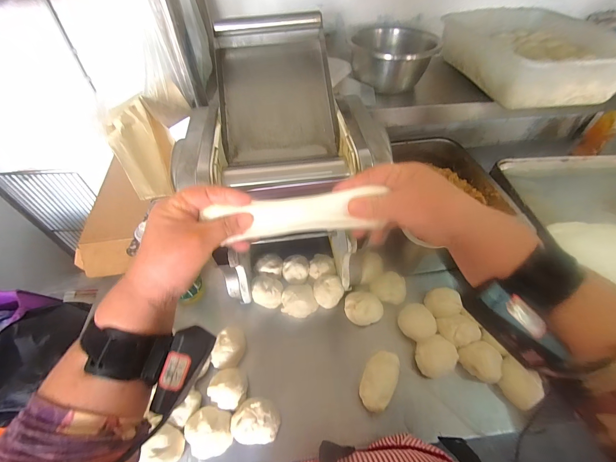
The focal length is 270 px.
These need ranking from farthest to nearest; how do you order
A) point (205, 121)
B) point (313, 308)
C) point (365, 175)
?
point (313, 308) > point (205, 121) > point (365, 175)

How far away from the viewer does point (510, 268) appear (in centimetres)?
23.1

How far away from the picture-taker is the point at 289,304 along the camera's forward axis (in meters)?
0.58

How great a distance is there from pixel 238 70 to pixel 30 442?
1.725ft

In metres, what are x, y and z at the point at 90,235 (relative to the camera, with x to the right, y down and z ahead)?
(-0.515, 0.011, 0.637)

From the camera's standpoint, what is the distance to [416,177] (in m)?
0.26

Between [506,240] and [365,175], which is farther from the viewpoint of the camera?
[365,175]

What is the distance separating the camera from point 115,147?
1.144ft

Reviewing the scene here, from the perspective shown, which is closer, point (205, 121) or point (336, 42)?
point (205, 121)

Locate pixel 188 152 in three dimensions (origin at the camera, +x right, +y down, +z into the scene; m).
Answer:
(-0.164, -0.108, 0.372)

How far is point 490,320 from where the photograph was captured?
0.708ft

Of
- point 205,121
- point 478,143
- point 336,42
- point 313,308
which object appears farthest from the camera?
point 478,143

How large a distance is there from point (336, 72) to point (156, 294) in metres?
0.58

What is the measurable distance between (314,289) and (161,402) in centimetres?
39.5

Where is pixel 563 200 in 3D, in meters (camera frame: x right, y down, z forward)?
(0.602, -0.073, 0.664)

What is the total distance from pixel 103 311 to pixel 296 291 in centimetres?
40.7

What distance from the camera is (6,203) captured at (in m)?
0.92

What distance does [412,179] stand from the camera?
0.862 feet

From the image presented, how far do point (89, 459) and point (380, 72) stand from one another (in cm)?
70.8

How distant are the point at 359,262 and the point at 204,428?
409 mm

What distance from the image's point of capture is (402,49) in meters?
0.62

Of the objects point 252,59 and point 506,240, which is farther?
point 252,59

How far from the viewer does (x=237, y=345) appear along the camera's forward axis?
1.730 feet
